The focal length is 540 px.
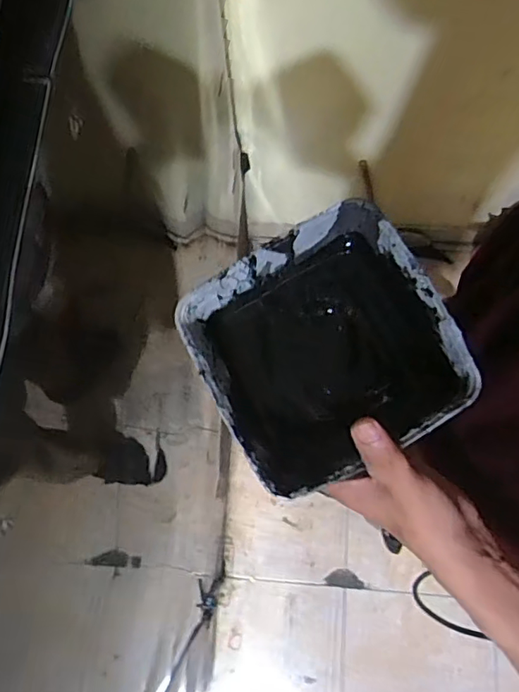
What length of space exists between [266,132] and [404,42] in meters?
0.36

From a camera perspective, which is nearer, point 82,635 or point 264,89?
point 264,89

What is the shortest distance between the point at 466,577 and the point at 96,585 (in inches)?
46.22

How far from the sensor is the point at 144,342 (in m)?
1.62

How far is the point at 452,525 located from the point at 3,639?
3.823ft

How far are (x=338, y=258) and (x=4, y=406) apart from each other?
4.176ft

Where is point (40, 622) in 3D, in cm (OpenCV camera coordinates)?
(-50.0, 63.1, 124.0)

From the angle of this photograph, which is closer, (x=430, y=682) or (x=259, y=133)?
(x=259, y=133)

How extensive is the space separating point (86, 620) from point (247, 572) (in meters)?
0.43

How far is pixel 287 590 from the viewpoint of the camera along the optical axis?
1.49 meters

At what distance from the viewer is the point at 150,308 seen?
1.61m

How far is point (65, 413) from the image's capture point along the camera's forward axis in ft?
4.95

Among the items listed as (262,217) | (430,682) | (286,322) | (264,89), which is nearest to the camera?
(286,322)

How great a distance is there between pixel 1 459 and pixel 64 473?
16.1cm

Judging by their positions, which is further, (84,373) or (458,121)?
(84,373)

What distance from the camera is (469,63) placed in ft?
3.30

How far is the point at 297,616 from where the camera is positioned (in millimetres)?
1466

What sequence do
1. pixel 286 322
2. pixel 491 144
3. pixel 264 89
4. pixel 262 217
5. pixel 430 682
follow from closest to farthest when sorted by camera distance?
pixel 286 322 → pixel 264 89 → pixel 491 144 → pixel 430 682 → pixel 262 217

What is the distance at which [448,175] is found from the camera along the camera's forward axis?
1.35 meters

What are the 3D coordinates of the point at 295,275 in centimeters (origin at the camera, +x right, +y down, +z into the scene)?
(2.8, -5.5, 42.9)

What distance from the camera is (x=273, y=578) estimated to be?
150.0cm

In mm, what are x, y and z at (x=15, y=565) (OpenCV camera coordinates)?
(-564, 507, 1254)

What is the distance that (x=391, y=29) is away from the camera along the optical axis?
0.94 meters
